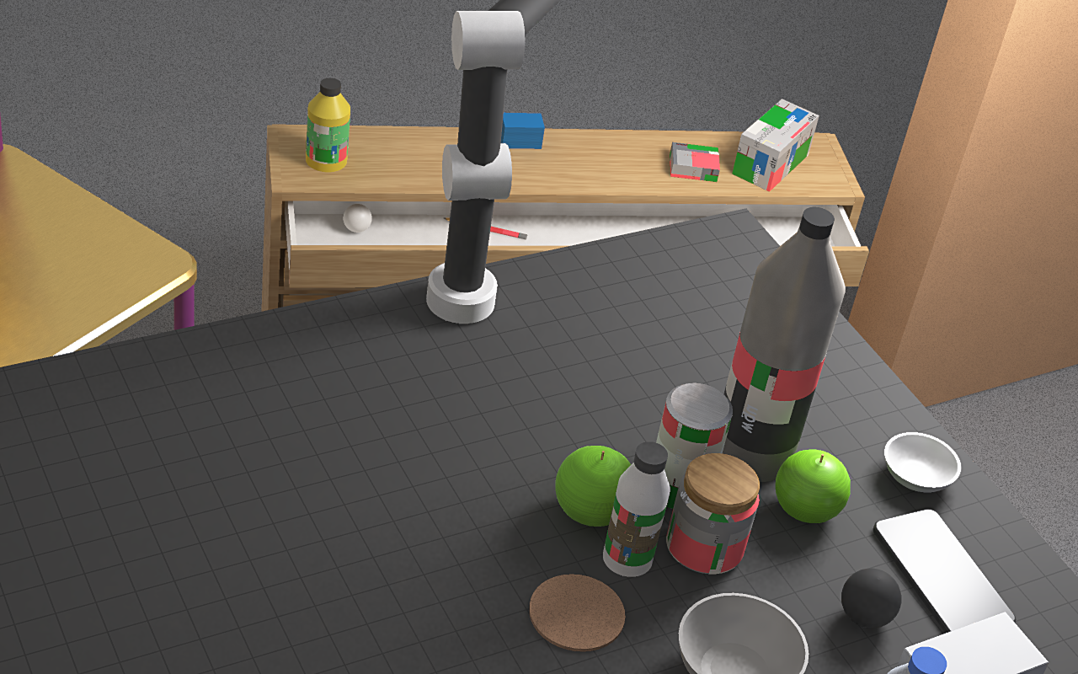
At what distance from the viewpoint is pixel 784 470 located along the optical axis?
1.785m

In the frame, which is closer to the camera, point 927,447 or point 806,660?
point 806,660

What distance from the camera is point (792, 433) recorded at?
1.809 metres

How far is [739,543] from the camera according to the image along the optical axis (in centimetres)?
171.4

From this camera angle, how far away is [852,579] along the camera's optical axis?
5.556 ft

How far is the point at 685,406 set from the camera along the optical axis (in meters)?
1.735

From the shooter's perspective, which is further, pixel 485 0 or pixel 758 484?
pixel 485 0

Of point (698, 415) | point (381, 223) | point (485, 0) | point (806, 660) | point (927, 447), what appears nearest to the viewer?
point (806, 660)

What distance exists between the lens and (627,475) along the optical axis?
1.662 m

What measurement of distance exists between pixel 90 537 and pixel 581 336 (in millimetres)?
592

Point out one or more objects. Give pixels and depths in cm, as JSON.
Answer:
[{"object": "phone", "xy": [940, 569], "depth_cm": 176.9}, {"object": "can", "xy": [691, 429], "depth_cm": 172.0}]

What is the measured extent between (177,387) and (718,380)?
58.2 centimetres

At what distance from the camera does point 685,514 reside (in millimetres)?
1699

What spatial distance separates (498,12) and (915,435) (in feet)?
2.045

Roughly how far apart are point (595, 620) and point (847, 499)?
29.8cm

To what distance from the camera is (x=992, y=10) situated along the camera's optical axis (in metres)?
2.575

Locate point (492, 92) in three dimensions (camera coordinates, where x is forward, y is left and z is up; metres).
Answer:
(1.810, 0.047, 0.248)

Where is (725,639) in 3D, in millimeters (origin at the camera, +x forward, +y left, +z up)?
(1668, -175, -283)
